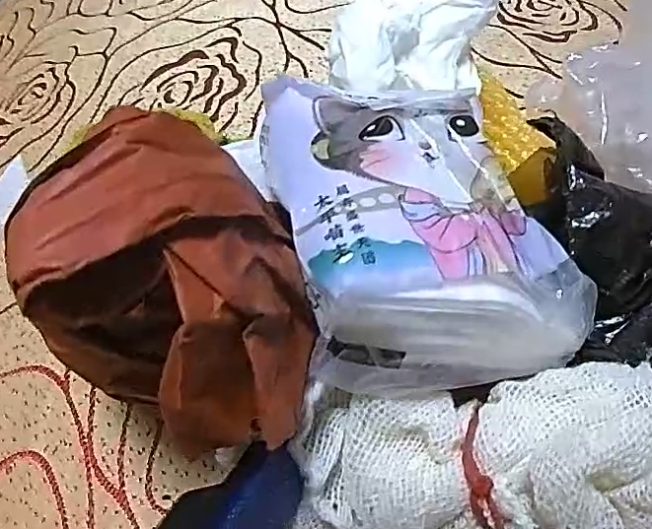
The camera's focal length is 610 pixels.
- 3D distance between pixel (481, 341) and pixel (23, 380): 13.9 cm.
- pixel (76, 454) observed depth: 14.6 cm.
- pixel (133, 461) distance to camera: 14.3 cm.
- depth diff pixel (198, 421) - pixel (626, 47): -3.8 cm.
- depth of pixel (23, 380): 16.5 cm.
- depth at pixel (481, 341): 9.3 cm.
